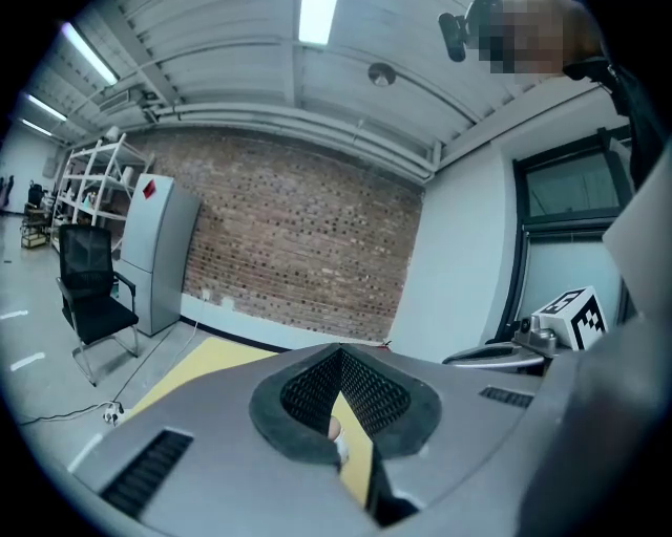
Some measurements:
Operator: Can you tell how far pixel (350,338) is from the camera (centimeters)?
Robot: about 180.2 centimeters
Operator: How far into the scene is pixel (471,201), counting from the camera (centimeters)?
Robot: about 112.6 centimeters
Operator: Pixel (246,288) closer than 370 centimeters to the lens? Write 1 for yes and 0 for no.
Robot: 1
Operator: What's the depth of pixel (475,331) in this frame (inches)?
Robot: about 33.8 inches
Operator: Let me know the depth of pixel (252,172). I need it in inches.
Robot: about 58.0 inches
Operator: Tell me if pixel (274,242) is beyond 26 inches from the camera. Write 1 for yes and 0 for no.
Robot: 1
